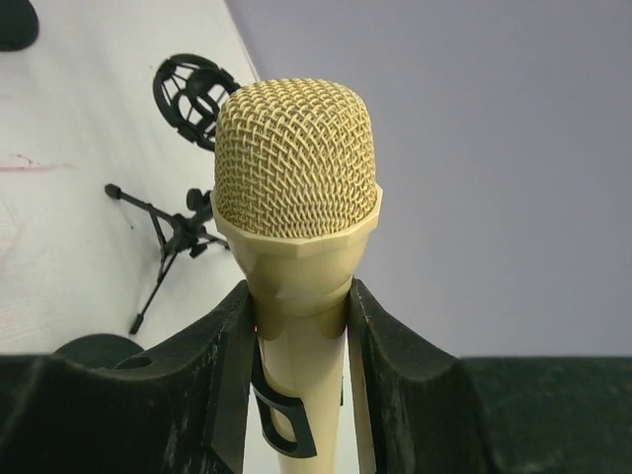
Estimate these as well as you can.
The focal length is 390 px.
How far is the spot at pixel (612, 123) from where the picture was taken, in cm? 39.5 cm
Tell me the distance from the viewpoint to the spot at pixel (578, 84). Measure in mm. 409 mm
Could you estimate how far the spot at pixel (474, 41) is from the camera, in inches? 18.6 in
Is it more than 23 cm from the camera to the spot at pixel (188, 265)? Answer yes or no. Yes
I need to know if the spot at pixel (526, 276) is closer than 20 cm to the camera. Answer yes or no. No
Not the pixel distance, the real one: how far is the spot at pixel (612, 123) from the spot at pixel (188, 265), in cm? 50.6 cm
